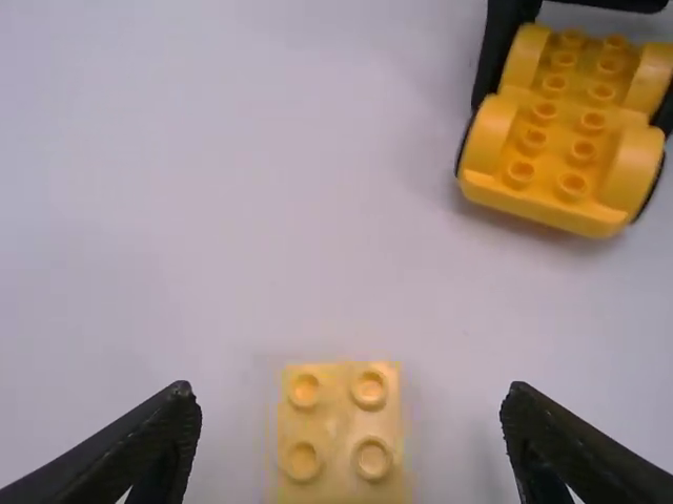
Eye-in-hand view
Do you know how far the fingertips are from the small yellow block at (342, 433)? Tell me briefly.
Answer: Straight-line range from the fingertips to the small yellow block at (342, 433): 0.3 inches.
